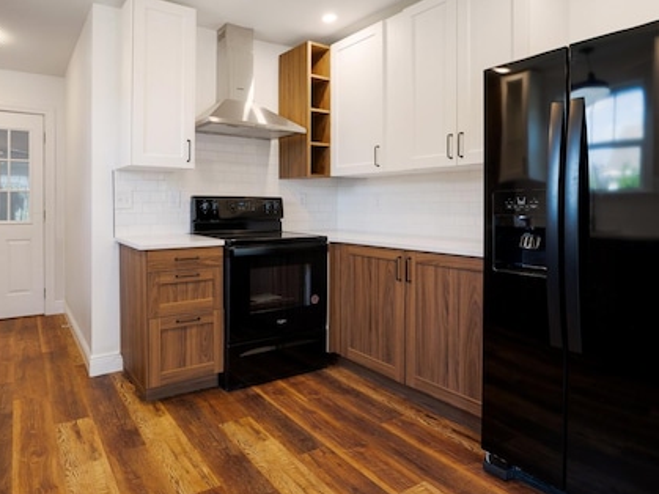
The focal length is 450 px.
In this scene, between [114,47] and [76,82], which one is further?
[76,82]

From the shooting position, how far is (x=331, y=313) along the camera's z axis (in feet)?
10.8

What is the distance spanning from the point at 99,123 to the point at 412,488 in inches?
109

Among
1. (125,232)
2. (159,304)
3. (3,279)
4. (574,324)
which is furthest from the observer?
(3,279)

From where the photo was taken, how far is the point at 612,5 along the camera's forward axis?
236cm

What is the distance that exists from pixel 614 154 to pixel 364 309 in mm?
1730

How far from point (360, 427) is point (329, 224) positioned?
6.21ft

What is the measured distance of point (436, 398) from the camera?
8.57 ft

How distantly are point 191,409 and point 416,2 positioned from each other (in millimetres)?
2885

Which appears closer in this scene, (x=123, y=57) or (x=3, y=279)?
(x=123, y=57)

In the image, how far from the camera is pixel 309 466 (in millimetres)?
2042

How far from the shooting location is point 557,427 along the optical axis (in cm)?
184

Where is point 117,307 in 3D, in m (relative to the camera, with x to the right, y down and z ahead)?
(-1.48, 0.42, 2.97)

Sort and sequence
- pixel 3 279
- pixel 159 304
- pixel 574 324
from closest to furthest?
pixel 574 324 < pixel 159 304 < pixel 3 279

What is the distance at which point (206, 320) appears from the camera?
8.84 feet

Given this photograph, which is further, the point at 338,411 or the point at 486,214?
the point at 338,411

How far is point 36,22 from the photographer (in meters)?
2.94

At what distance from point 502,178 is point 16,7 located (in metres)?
3.19

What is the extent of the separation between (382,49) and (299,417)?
2.35 meters

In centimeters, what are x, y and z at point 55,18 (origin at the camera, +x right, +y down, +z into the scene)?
(-196, -165, 289)

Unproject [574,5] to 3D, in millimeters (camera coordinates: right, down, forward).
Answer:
(1268, -1275, 2481)

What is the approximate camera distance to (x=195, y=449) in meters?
2.10

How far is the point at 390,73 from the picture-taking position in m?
2.94
